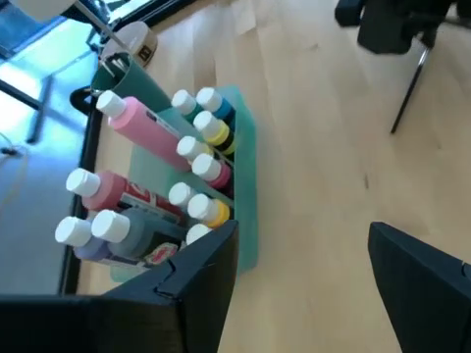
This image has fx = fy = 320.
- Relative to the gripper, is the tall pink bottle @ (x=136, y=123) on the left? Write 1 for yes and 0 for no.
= 1
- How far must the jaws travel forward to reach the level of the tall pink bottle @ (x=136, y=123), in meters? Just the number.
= 0.306
